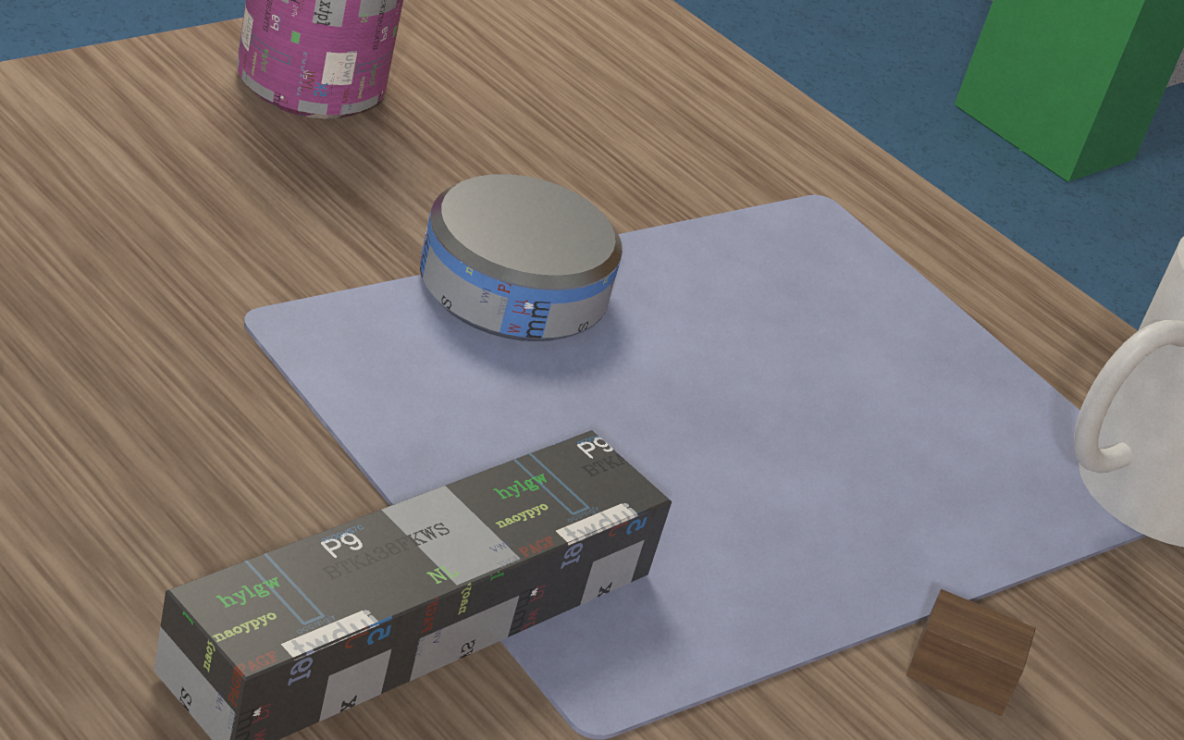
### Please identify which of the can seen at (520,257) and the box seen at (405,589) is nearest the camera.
The box is nearer.

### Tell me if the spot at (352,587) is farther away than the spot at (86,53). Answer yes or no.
no

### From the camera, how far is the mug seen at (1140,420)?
Estimated at 882 mm.

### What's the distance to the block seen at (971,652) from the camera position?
About 781 mm from the camera.

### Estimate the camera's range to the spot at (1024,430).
About 941 mm from the camera.

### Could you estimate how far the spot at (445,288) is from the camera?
904 mm.

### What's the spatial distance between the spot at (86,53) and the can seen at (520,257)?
About 268 mm, straight-line.

